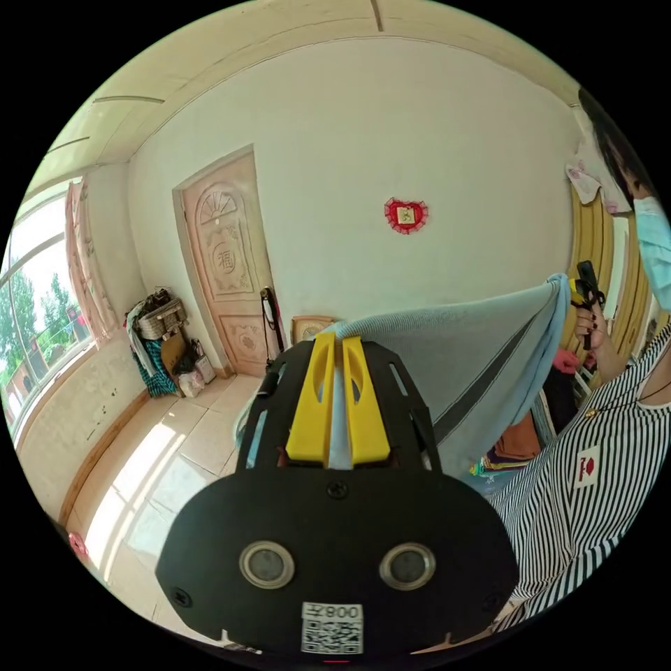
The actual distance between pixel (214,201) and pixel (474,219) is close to 86 inches.
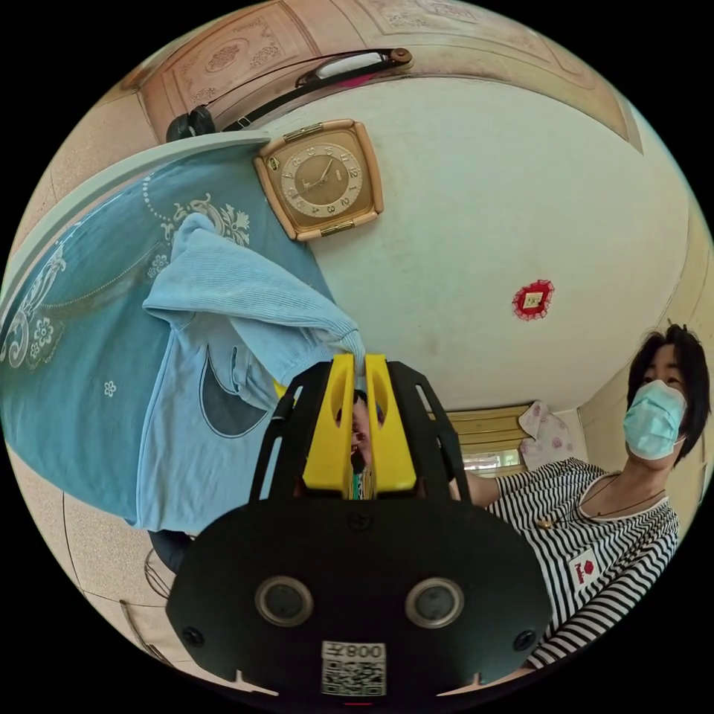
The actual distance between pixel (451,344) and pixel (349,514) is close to 48 inches.
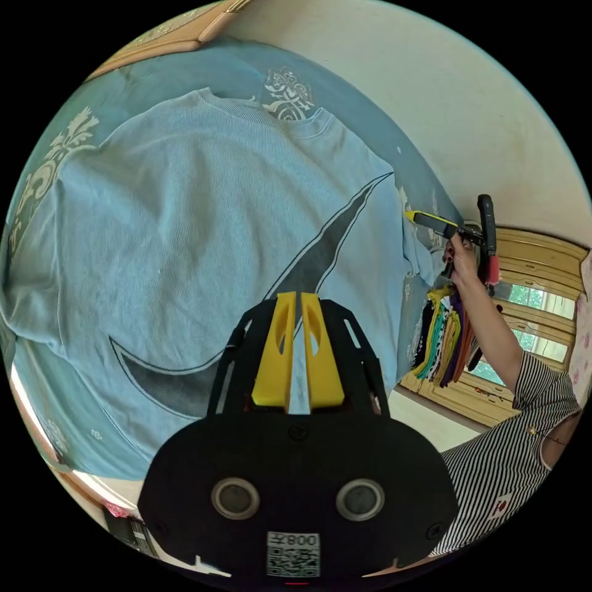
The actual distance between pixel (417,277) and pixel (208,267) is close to 22 inches.
